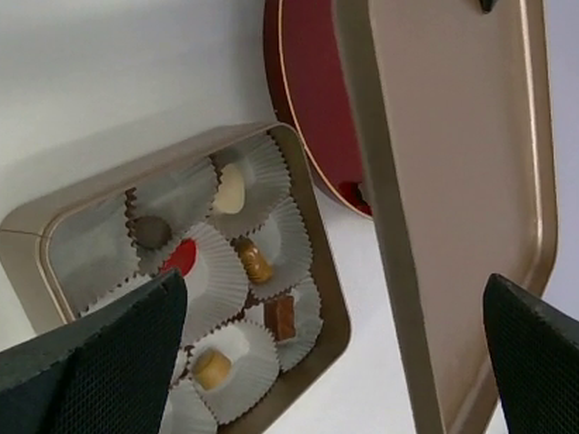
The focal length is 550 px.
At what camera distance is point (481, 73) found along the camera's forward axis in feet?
0.762

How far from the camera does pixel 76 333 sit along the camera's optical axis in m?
0.099

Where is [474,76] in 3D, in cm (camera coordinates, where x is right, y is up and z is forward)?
(7.8, 5.9, 22.6)

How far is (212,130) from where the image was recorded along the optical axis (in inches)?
15.24

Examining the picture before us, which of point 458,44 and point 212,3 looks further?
point 212,3

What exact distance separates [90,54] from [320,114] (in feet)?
0.652

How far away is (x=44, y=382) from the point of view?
3.20 inches

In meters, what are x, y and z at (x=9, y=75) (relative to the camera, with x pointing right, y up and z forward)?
(-0.147, 0.075, 0.304)

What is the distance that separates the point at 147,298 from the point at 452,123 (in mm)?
138

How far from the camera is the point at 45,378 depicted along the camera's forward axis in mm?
82

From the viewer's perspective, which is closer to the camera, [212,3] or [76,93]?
[76,93]

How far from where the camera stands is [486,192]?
9.51 inches

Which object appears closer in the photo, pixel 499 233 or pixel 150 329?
pixel 150 329

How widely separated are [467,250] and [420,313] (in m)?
0.071

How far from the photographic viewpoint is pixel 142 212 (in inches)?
13.62

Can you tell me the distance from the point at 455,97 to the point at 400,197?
0.082 m

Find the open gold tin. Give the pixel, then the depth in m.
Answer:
(23, 247), 0.277 m

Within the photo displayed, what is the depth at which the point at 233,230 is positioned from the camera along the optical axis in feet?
1.234
